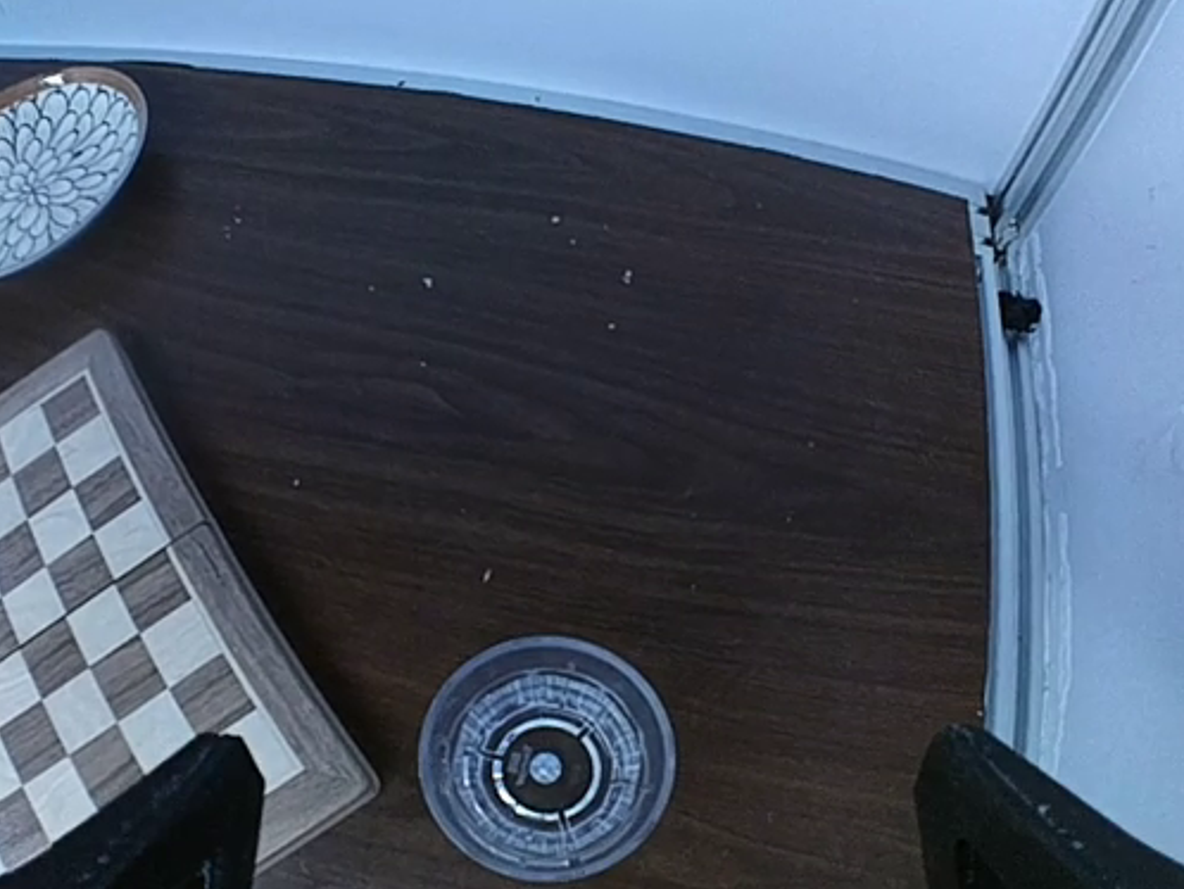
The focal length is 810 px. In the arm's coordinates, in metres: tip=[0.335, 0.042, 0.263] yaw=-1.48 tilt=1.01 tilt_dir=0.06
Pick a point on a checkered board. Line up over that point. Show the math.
Checkered board: pixel (20, 645)
Going straight down, the gripper lands at: (567, 822)
Error right in the picture ≈ -0.256 m
Error up in the picture ≈ 0.053 m
Picture right, in the arm's axes = (cos(yaw), sin(yaw)) = (cos(-1.48), sin(-1.48)) = (0.091, -0.996)
Picture up, in the arm's axes = (-sin(yaw), cos(yaw)) = (0.996, 0.091)
Move = error right × picture right + error up × picture up = -0.256 × (0.091, -0.996) + 0.053 × (0.996, 0.091) = (0.029, 0.260) m
Goal = tip + move = (0.335, 0.042) + (0.029, 0.260) = (0.364, 0.302) m
Distance to move = √(0.029² + 0.260²) = 0.262 m
Lined up before moving (within 0.02 m)? 0.262 ≥ 0.02, so no
